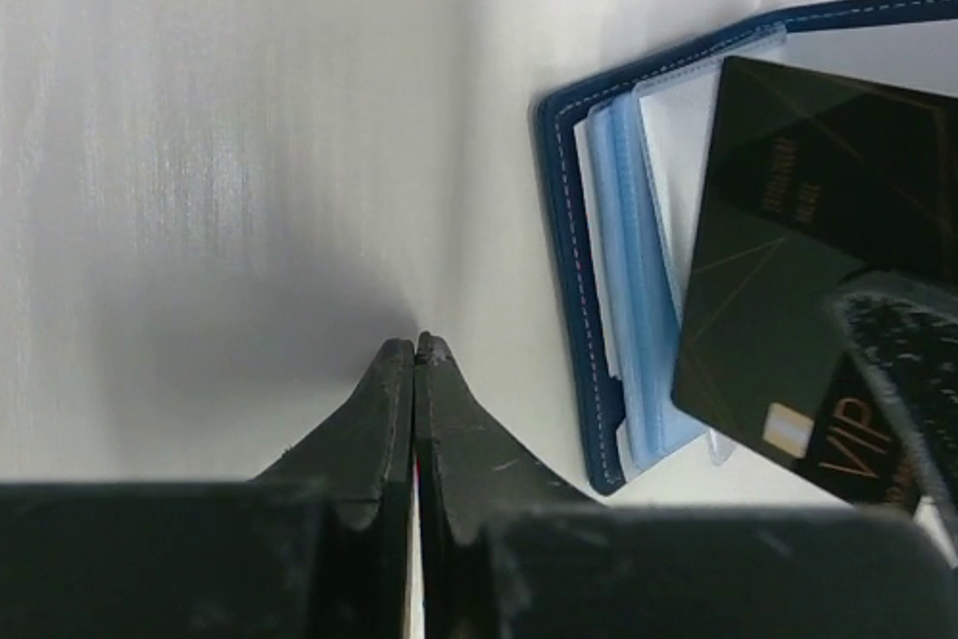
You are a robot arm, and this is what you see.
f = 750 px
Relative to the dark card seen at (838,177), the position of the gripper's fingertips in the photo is lower.
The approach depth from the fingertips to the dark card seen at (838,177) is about 17 millimetres.
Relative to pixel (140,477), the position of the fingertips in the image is higher.
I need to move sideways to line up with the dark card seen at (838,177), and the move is 76 millimetres right.
